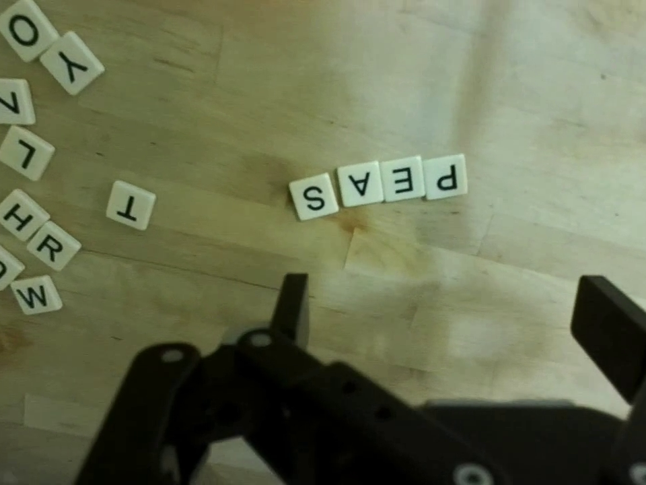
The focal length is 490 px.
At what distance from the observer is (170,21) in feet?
0.668

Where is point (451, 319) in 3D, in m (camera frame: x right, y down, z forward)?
(0.066, 0.039, 0.249)

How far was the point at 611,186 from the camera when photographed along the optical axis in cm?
21.8

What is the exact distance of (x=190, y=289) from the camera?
250 millimetres

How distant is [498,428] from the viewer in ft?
0.291

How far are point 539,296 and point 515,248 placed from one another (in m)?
0.030

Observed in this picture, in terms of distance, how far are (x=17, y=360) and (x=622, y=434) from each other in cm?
28.9

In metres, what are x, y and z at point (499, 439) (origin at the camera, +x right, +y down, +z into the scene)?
(0.031, 0.035, 0.086)

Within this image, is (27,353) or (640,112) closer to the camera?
(640,112)

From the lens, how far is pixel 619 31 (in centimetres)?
19.5

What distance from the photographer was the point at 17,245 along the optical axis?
9.63 inches

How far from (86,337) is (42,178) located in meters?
0.085

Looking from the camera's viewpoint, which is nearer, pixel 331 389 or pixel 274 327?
pixel 331 389

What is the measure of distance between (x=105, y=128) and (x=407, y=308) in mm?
164

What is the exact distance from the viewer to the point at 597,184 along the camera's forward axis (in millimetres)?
218

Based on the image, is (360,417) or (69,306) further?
(69,306)

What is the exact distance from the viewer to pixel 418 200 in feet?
0.744

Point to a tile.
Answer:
(361,184)
